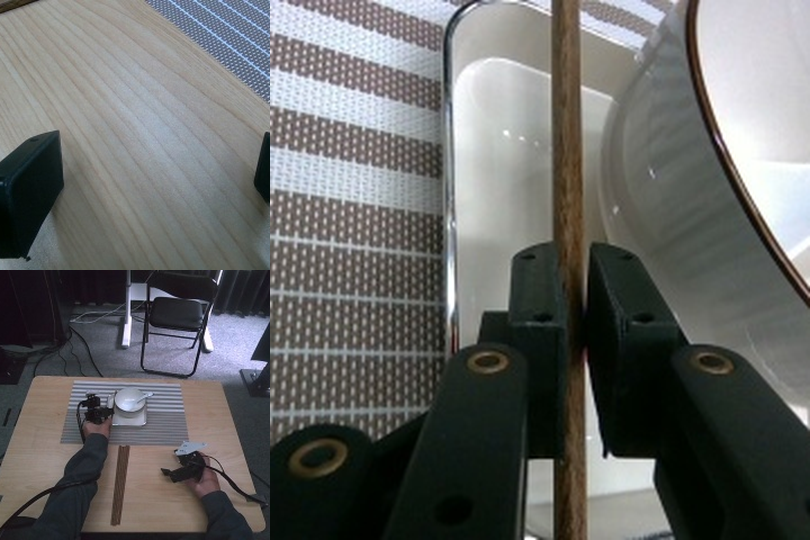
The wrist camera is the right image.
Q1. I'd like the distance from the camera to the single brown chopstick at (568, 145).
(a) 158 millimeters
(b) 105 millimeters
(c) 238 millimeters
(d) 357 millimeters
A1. (b)

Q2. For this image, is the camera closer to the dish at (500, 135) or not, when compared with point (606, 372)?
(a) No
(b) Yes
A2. (a)

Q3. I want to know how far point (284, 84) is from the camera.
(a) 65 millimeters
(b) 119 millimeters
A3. (b)

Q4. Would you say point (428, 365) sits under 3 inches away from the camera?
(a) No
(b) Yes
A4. (a)

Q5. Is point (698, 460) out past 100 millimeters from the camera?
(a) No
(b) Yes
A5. (a)

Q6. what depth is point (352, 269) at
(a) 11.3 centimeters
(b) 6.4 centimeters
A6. (a)

